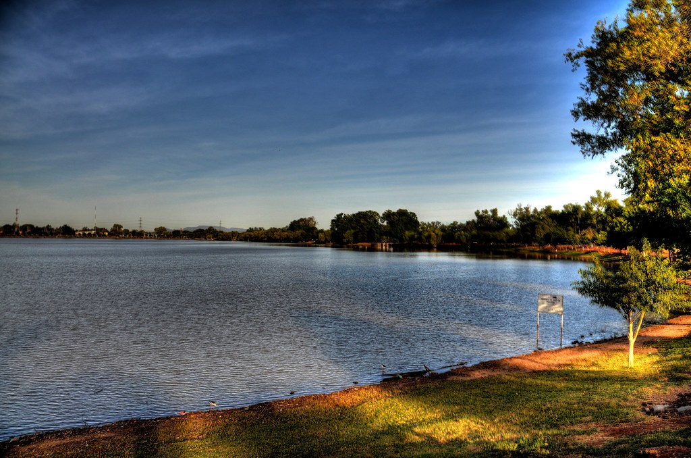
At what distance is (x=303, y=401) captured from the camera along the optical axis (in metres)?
18.3

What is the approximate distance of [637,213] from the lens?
28719 millimetres

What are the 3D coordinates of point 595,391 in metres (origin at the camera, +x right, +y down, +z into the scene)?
(9.25, 6.00, 16.55)

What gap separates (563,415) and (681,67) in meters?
18.6

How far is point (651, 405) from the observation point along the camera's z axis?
46.4 ft

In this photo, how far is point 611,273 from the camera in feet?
70.3

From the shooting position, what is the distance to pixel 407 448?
490 inches

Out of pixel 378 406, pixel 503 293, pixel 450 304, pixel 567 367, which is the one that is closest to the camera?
pixel 378 406

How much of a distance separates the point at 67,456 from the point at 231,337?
1947 cm

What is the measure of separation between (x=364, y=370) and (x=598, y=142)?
23103 mm

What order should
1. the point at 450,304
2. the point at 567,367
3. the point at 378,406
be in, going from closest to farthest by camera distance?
the point at 378,406
the point at 567,367
the point at 450,304

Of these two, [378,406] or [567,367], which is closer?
[378,406]

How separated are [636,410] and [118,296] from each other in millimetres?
56716

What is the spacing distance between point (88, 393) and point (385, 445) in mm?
14710

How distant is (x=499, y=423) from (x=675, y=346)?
16022 mm

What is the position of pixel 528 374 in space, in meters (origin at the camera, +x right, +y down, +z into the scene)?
(8.37, 6.65, 20.44)

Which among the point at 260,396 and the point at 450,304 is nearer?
the point at 260,396

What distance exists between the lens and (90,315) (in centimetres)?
4250

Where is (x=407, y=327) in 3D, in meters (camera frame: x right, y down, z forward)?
(4.94, 7.92, 35.81)

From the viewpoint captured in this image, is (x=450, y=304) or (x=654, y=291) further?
(x=450, y=304)

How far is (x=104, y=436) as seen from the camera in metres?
14.9

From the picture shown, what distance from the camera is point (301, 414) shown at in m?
16.6

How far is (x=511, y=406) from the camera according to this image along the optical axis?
15641 millimetres
